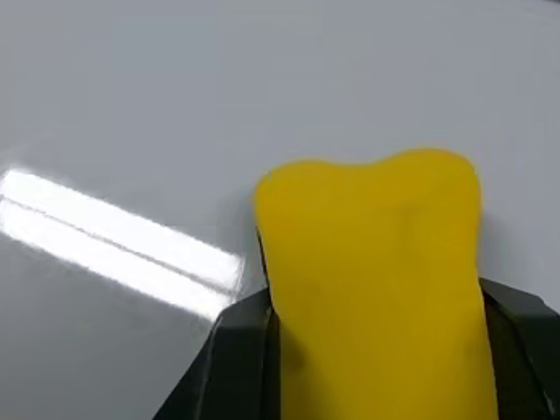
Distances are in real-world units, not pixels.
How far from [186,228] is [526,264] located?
65 mm

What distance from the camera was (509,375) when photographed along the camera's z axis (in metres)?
0.08

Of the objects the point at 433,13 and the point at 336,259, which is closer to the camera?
the point at 336,259

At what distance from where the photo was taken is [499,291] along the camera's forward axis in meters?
0.09

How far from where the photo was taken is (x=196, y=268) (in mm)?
122

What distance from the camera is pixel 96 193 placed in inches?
5.12

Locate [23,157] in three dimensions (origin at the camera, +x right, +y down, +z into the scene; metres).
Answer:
(-0.053, -0.011, 0.135)

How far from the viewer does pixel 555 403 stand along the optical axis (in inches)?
2.58

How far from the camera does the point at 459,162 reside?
102 millimetres

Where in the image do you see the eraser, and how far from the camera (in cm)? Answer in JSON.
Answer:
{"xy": [370, 299], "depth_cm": 9.2}

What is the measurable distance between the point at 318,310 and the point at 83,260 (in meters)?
0.06

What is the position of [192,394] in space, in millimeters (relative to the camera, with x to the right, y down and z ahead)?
(-10, 21, 72)

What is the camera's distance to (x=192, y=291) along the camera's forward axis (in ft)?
0.40

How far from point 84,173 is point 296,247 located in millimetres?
56

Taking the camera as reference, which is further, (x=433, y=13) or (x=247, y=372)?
(x=433, y=13)

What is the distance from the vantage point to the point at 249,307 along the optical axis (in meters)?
0.09
